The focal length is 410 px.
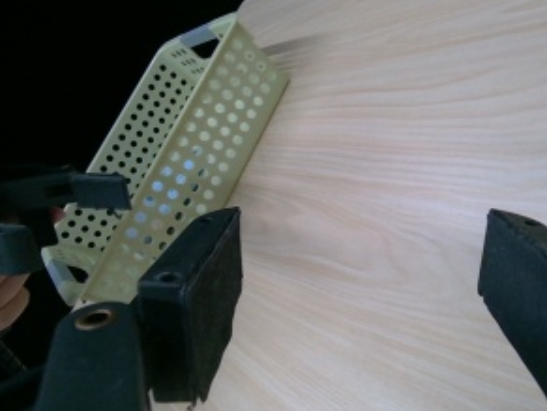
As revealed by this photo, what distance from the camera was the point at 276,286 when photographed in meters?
0.30

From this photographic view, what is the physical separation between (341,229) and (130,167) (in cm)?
35.8

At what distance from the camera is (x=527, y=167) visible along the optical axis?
0.641 ft

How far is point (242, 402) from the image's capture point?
27.4 cm

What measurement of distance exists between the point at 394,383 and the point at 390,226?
0.09m

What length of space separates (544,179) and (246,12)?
1.860ft

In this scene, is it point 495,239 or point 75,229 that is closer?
point 495,239

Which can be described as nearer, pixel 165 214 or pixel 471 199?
pixel 471 199

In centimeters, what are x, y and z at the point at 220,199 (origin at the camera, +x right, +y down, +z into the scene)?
(-5.0, -0.5, 40.2)

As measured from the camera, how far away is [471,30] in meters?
0.27

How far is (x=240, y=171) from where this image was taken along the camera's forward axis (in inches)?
16.20

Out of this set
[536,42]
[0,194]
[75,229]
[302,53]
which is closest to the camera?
[536,42]

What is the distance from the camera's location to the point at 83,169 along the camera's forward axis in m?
1.02

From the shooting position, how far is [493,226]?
0.08 metres

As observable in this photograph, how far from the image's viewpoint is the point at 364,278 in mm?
244

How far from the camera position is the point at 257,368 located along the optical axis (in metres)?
0.28

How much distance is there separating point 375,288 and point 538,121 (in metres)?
0.13

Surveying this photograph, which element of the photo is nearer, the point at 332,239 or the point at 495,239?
the point at 495,239

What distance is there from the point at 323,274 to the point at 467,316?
103mm

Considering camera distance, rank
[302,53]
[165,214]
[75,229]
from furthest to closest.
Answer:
[75,229] → [302,53] → [165,214]

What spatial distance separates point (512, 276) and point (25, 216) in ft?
1.01

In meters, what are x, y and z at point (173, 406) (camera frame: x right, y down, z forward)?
(-0.076, 0.156, 0.326)

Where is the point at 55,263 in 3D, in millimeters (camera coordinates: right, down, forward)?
(-223, 60, 448)
